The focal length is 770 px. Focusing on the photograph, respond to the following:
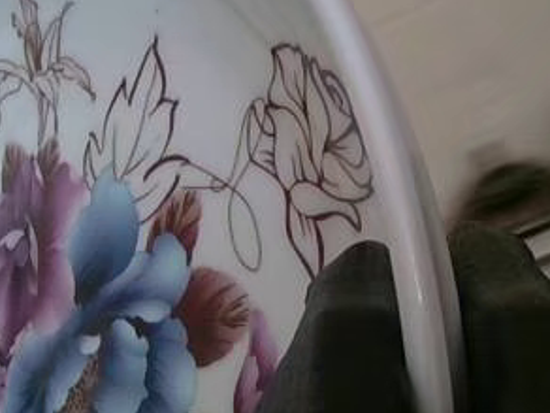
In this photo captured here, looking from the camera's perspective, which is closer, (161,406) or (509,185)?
(161,406)

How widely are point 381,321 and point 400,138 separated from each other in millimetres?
19

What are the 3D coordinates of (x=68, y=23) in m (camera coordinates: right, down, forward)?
(-0.041, -0.036, 0.157)

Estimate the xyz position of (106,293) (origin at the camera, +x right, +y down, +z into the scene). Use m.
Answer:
(-0.031, 0.016, 0.146)

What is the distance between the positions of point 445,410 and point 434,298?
0.01 metres

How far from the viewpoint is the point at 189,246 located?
5.23 inches

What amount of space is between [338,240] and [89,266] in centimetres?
6.3

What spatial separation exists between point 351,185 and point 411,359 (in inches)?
1.63

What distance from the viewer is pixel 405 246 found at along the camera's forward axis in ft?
0.24

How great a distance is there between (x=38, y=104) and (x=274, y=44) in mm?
72

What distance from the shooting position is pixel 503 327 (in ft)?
0.21

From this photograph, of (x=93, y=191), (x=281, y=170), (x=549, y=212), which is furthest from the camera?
(x=549, y=212)

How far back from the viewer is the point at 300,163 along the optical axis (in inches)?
4.49

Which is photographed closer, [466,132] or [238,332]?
[238,332]

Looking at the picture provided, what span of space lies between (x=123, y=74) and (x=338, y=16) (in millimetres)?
71

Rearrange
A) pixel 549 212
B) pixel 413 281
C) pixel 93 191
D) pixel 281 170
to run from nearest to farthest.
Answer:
pixel 413 281
pixel 281 170
pixel 93 191
pixel 549 212

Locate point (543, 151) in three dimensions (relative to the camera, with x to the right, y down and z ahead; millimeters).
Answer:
(141, -29, 389)

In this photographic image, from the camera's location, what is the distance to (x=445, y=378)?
0.07m

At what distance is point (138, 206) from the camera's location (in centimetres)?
14.4

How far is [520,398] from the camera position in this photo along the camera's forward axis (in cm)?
5.9

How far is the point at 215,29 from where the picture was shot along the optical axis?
0.13 metres

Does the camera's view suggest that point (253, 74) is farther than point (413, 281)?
Yes

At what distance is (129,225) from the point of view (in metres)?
0.14
